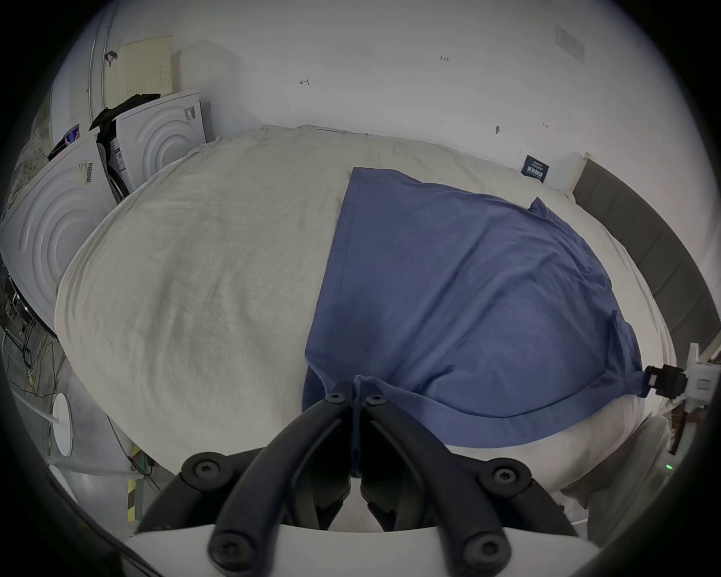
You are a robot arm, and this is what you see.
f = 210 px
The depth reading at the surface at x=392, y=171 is 16 in.
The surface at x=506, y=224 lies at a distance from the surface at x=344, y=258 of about 12 in.
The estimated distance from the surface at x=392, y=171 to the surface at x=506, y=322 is 14 in.
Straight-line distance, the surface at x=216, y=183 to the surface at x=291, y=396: 18 in.
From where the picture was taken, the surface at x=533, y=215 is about 14 in away.
